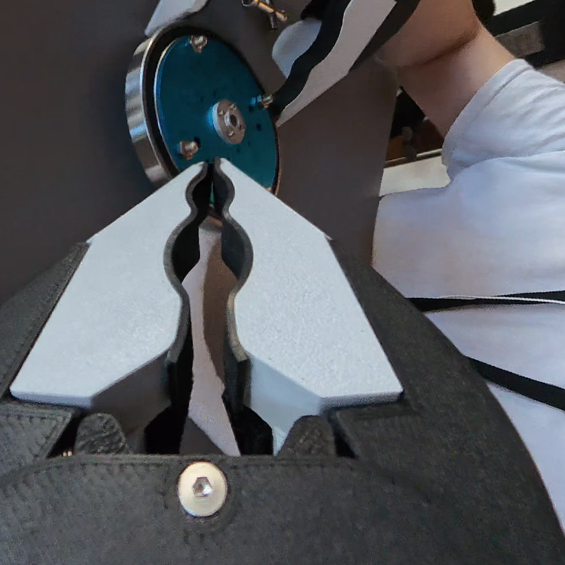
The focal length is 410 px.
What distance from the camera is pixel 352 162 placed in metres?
0.373

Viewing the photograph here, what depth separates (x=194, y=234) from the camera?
104 millimetres

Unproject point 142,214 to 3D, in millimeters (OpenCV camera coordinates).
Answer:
(-36, -17, 99)

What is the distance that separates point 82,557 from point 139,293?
43 millimetres

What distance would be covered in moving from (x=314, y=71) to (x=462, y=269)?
22.3cm

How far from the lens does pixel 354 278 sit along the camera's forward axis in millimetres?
91

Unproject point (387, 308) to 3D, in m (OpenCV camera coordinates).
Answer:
(0.019, 0.004, 0.086)

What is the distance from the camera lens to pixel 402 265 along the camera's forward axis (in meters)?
0.382

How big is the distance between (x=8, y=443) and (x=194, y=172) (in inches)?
3.20

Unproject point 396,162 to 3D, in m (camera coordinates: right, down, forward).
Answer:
(0.781, -0.859, 2.928)

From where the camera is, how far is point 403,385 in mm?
74

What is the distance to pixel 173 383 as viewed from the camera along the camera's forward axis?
0.250ft

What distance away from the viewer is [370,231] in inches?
15.41

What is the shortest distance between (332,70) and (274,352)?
18.5 centimetres

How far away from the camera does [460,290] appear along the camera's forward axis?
1.178 ft

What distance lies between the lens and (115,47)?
150mm

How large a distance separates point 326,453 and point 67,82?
0.473 feet
